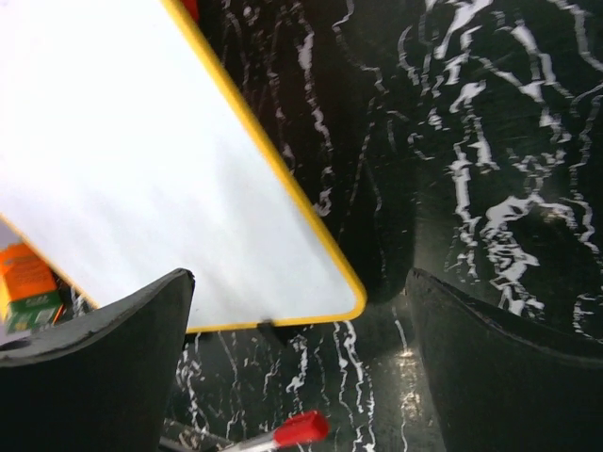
What's the distance from my viewpoint to the red cap at pixel [300, 430]?
Answer:
211 millimetres
What's the distance from my viewpoint to the point at [422, 69]?
Answer:
251 millimetres
What's the distance from my viewpoint to the point at [517, 175]?
Answer:
222 millimetres
What's the distance from my viewpoint to the point at [437, 397]?
Answer:
117 millimetres
